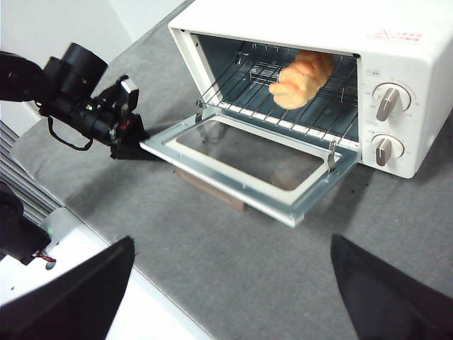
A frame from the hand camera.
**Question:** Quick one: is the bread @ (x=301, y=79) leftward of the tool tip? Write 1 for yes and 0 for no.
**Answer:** 0

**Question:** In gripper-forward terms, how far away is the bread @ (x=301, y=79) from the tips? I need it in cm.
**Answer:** Approx. 33.3 centimetres.

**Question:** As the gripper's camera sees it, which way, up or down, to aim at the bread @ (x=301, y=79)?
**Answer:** Up.

